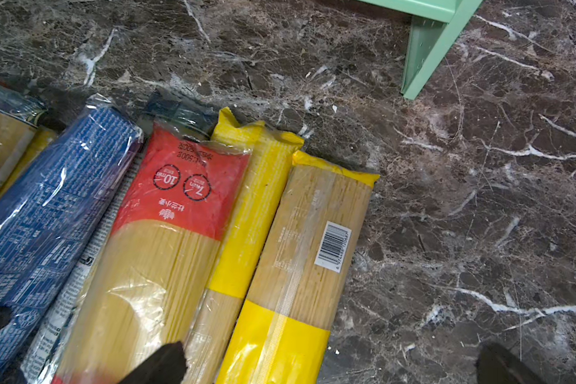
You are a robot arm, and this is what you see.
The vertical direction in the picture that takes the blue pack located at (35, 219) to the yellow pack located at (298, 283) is down.
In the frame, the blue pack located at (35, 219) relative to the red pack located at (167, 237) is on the left.
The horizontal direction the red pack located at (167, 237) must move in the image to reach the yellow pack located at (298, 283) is right.
